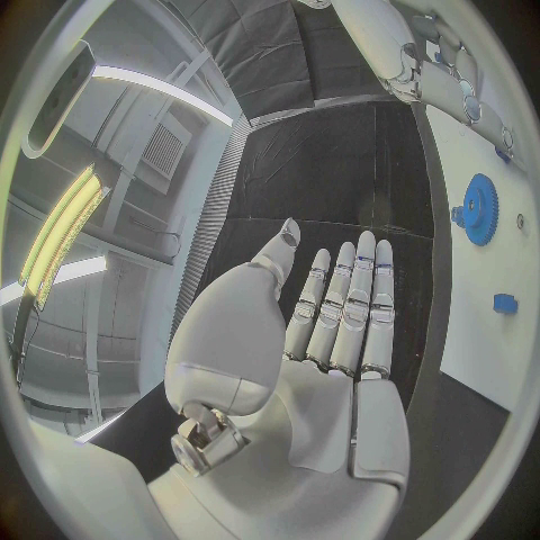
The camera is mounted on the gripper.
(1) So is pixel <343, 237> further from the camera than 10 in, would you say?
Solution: Yes.
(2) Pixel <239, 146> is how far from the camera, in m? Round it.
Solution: ~1.32 m.
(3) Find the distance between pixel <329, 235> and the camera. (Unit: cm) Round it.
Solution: ~68 cm.
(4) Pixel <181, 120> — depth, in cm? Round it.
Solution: ~168 cm.
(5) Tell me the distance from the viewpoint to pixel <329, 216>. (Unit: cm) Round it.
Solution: ~70 cm.
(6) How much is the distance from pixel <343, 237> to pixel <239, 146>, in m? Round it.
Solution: ~1.31 m.
